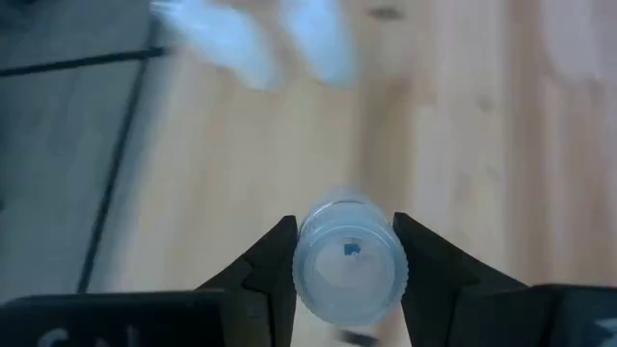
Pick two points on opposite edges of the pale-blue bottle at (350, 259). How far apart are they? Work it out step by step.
Real span ≈ 3.5 cm
Opposite edges: (350, 200), (350, 327)
Span in pixels = 327 - 200 = 127 px
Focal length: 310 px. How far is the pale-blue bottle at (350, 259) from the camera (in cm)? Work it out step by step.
Depth = focal length * real span / span in pixels = 310 * 3.5 / 127 = 8.5 cm
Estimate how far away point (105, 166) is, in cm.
176.6
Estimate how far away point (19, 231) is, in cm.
188.9
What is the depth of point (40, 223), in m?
1.85
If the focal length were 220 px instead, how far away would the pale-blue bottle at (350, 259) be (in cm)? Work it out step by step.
Depth = focal length * real span / span in pixels = 220 * 3.5 / 127 = 6.1 cm
